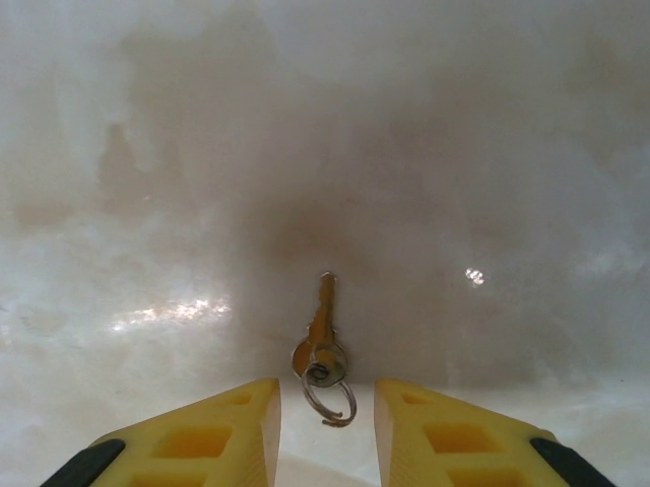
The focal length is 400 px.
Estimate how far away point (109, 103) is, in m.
0.082
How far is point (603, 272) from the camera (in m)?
0.088
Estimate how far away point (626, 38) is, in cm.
7.3
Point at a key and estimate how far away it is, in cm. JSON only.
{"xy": [319, 349], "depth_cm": 9.4}
